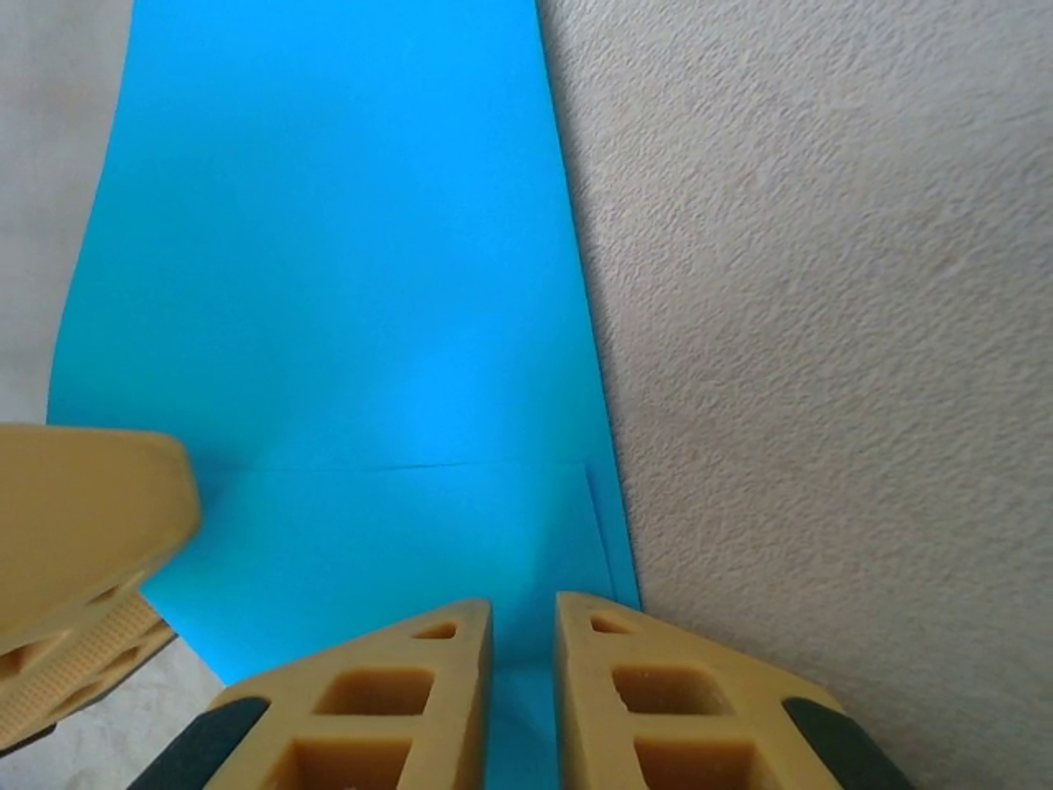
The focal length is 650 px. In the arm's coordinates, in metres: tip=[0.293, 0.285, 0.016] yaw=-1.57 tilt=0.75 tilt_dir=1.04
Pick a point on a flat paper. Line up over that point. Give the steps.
Flat paper: at (346, 297)
Where the gripper would land: (535, 620)
Error right in the image ~ -0.039 m
Error up in the image ~ 0.048 m
Image right, in the arm's axes = (cos(yaw), sin(yaw)) = (cos(-1.57), sin(-1.57)) = (0.001, -1.000)
Image up, in the arm's axes = (-sin(yaw), cos(yaw)) = (1.000, 0.001)
Move = error right * image right + error up * image up = -0.039 * (0.001, -1.000) + 0.048 * (1.000, 0.001) = (0.048, 0.039) m
Goal = tip + move = (0.293, 0.285) + (0.048, 0.039) = (0.341, 0.324) m
Distance to move = sqrt(0.048**2 + 0.039**2) = 0.062 m
Already lined up (within 0.02 m)? 0.062 >= 0.02, so no
